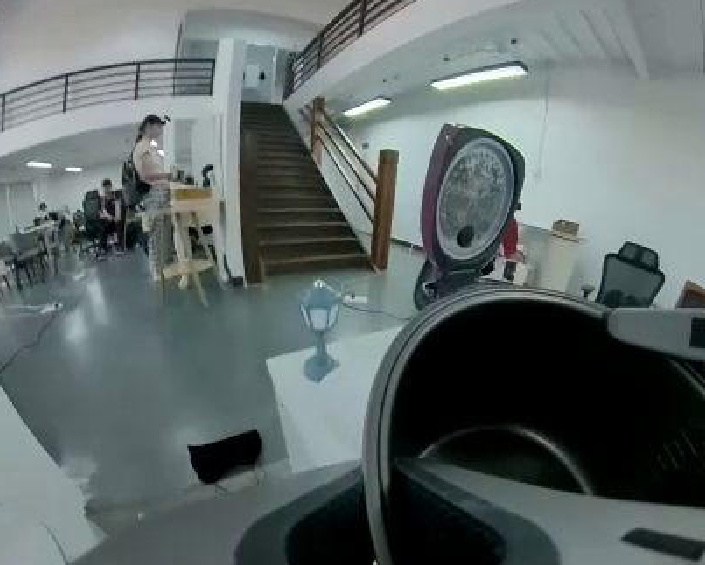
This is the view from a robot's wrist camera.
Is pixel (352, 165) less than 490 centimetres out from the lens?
Yes.
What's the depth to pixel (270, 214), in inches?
Maybe 117.7 inches.
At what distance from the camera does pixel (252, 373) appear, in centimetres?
Roughly 127.1 centimetres from the viewpoint.
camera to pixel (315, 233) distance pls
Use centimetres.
It's 307.0 centimetres away.
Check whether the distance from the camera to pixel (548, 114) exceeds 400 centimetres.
No.
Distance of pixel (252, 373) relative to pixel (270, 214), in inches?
Approximately 84.9 inches.
